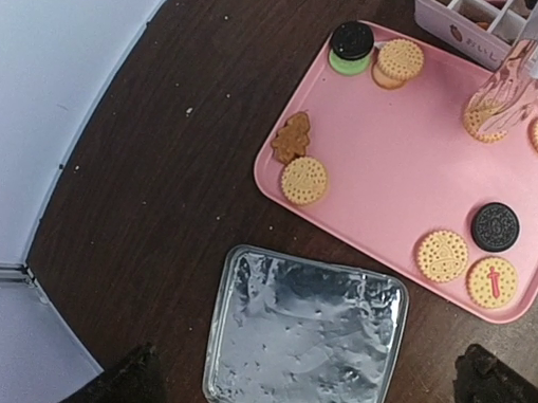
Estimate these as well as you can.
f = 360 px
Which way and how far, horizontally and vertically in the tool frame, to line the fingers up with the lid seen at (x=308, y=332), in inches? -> 0.1 inches left, 7.1 inches down.
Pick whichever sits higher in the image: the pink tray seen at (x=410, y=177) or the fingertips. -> The pink tray seen at (x=410, y=177).
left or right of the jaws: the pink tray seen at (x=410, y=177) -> Right.
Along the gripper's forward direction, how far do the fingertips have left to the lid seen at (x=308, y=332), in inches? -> 7.0 inches.
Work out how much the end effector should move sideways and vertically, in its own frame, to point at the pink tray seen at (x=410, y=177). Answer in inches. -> 3.8 inches right, 1.7 inches down.
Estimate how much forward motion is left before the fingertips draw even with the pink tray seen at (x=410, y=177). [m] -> 0.243 metres.
